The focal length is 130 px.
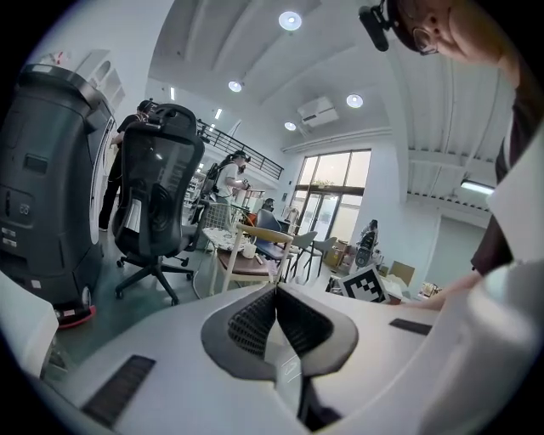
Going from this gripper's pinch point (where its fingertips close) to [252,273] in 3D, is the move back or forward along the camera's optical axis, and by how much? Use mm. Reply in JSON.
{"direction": "forward", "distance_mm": 614}

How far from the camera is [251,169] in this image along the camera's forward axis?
5.810 m

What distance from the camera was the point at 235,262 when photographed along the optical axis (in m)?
0.767

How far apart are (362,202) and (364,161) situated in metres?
1.779

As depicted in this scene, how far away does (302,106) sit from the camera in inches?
159.15

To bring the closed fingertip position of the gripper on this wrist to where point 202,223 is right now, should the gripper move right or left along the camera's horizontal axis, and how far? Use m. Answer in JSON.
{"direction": "left", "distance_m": 0.509}

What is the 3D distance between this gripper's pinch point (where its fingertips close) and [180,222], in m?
0.725

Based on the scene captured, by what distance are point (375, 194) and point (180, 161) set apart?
4576 millimetres

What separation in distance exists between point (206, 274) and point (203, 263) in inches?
8.61

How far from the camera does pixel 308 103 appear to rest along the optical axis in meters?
3.819

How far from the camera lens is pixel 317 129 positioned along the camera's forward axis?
5202mm

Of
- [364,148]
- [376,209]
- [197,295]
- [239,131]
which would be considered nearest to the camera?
[197,295]

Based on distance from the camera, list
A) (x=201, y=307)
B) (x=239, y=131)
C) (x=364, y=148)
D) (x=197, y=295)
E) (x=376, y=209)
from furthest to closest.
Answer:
1. (x=239, y=131)
2. (x=364, y=148)
3. (x=376, y=209)
4. (x=197, y=295)
5. (x=201, y=307)

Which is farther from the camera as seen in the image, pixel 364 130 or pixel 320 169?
pixel 320 169

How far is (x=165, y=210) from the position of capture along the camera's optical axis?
0.532 m

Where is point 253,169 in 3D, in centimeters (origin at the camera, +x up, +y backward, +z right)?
(240.4, -587.7, -99.2)

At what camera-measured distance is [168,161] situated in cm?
46.4

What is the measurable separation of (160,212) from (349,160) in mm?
5841

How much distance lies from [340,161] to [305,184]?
1.873 meters

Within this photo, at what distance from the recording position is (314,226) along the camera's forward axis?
5.190 m

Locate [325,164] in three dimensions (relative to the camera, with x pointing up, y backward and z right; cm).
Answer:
(250.1, -532.6, 232.4)

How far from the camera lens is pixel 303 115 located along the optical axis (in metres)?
4.219

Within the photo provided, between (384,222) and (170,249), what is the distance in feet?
14.524

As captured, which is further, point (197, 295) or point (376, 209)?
point (376, 209)

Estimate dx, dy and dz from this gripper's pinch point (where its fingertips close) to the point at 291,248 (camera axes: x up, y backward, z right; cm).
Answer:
(-34.9, -164.2, 23.5)

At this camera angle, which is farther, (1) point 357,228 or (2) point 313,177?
(2) point 313,177

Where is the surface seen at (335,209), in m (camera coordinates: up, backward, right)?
(0.389, -4.627, 2.317)
